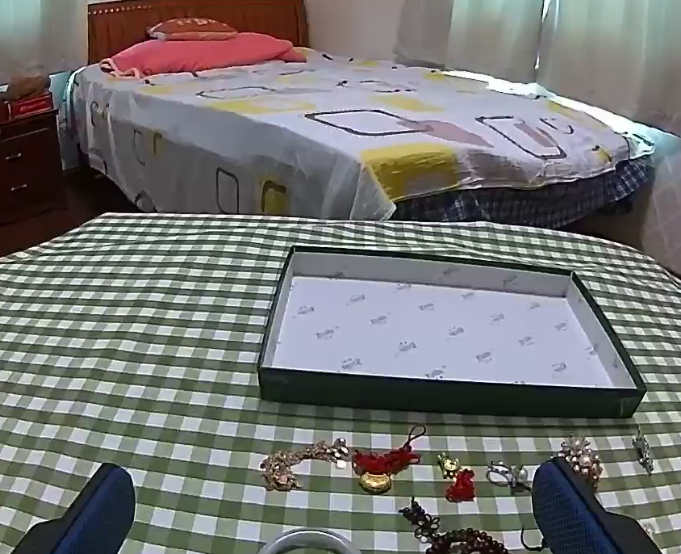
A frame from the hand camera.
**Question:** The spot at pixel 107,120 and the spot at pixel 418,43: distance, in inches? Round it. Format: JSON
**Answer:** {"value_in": 58}

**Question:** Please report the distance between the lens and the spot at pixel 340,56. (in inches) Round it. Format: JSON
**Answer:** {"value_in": 107}

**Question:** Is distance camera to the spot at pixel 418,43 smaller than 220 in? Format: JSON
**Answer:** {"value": true}

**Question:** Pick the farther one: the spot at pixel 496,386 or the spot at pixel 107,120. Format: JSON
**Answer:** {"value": "spot at pixel 107,120"}

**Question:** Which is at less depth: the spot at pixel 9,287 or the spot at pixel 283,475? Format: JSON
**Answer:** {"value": "spot at pixel 283,475"}

